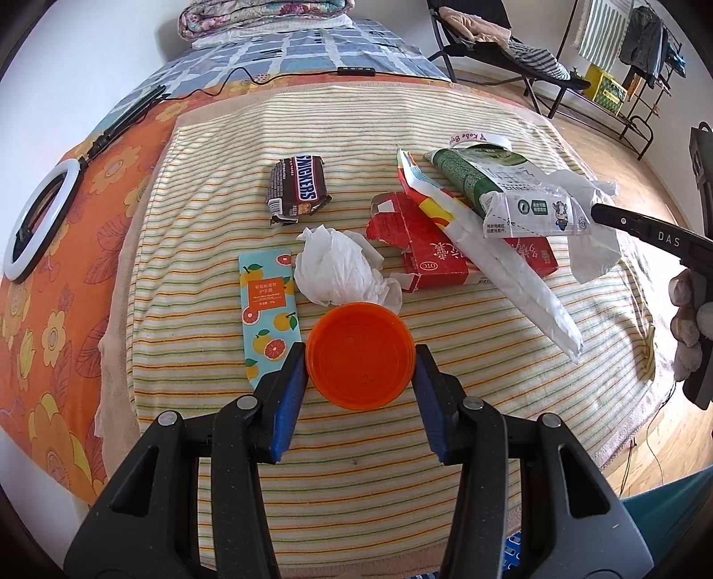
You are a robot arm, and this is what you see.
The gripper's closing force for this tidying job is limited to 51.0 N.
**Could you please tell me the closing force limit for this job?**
The closing force limit is 51.0 N.

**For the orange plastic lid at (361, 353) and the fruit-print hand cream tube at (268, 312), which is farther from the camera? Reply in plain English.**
I think the fruit-print hand cream tube.

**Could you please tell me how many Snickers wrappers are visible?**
There is one Snickers wrapper.

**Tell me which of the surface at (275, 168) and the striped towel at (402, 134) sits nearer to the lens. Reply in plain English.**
It looks like the surface at (275, 168) is nearer.

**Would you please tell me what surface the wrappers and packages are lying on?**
They are lying on a striped cloth.

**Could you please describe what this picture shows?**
A gripper holds a round orange object above a cloth scattered with wrappers, a torn red carton and a fruit-print package, with a bed and a folding chair in the background.

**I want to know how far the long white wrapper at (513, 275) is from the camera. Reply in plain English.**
Looks like 16.0 centimeters.

